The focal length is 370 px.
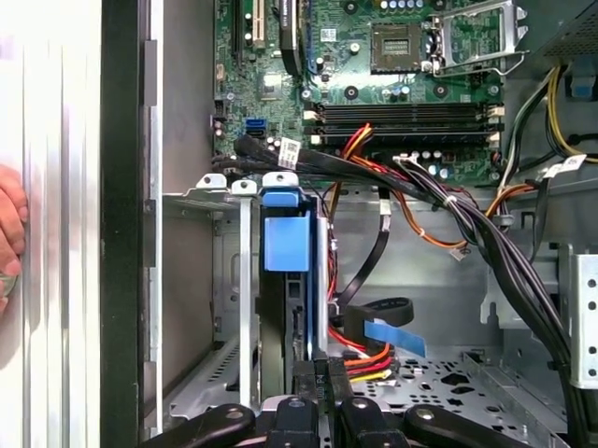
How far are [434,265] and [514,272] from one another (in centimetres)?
11.9

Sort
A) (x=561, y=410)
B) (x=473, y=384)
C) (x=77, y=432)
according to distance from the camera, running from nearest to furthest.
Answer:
(x=561, y=410)
(x=473, y=384)
(x=77, y=432)

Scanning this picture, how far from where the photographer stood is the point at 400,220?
330 millimetres

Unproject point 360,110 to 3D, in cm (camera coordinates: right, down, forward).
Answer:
(5.3, -9.8, 31.0)

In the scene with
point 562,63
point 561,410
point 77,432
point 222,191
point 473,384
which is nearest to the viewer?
point 222,191

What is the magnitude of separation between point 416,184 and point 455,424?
18.5 cm

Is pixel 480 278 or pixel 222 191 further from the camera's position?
pixel 480 278

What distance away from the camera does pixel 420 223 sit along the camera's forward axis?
32.6cm

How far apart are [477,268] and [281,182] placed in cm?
23.0

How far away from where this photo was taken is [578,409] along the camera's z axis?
0.180 meters

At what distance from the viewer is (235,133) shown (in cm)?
32.3

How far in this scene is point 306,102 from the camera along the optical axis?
0.303 metres

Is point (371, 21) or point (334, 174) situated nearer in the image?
point (334, 174)

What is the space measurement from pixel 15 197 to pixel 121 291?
0.876 feet

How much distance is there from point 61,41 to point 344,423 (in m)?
0.424

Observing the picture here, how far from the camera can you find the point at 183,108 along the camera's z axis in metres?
0.261

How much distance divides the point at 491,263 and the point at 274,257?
13.5 centimetres

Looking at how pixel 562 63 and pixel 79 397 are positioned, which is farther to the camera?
pixel 79 397

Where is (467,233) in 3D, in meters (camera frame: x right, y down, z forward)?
(0.113, 0.004, 0.245)

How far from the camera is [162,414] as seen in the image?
175 millimetres

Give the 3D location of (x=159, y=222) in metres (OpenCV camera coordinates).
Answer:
(-0.065, -0.002, 0.175)

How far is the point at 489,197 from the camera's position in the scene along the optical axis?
1.026ft

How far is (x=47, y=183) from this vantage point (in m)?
0.358
